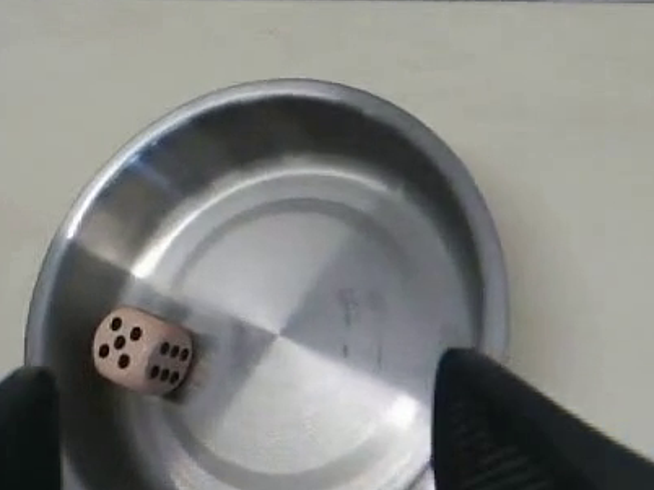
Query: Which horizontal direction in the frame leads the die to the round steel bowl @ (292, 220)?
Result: right
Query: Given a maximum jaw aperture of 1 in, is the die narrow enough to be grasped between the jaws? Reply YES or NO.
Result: NO
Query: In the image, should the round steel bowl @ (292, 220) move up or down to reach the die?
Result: down
